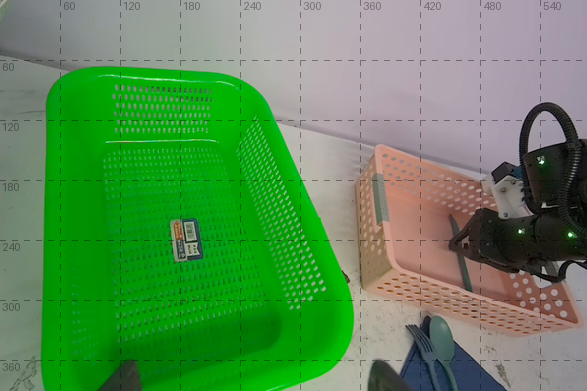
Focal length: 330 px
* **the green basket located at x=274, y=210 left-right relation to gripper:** right
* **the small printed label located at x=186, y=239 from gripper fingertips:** 32.9 cm
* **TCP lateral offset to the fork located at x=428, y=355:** 22.1 cm to the right
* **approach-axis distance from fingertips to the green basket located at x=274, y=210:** 30.0 cm
